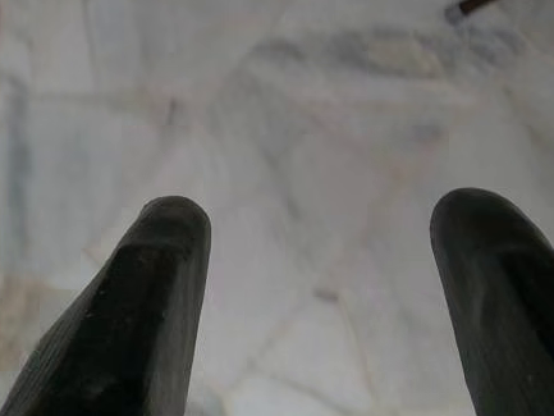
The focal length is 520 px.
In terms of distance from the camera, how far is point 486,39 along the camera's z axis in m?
0.71

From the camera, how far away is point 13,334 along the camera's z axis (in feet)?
2.76

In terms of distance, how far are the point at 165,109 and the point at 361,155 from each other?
325 millimetres

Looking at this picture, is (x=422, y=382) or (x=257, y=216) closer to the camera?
(x=422, y=382)

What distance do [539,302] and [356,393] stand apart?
64.7cm

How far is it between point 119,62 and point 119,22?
7.4 cm

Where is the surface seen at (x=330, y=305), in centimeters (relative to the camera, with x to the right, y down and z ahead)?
(7.2, 12.9, 69.6)

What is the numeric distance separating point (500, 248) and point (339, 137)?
670mm

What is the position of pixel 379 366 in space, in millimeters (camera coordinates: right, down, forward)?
(131, 202, 666)

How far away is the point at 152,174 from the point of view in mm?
814

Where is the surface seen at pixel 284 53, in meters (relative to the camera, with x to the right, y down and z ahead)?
(0.012, -0.239, 0.790)

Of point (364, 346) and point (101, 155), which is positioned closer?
point (364, 346)

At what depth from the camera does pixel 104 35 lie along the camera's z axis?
0.88 meters

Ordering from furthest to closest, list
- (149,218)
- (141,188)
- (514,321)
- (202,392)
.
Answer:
(141,188) → (202,392) → (149,218) → (514,321)

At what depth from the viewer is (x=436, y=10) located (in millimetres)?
741

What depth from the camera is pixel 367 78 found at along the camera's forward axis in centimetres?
74.3

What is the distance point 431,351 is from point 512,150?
0.907ft

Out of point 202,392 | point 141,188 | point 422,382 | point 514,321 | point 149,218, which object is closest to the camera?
point 514,321

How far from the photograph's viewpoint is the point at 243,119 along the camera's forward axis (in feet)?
2.58

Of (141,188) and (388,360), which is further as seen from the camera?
(141,188)

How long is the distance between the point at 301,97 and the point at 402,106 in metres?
0.15

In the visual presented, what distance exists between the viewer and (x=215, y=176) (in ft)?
2.57

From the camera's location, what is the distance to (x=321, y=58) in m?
0.77
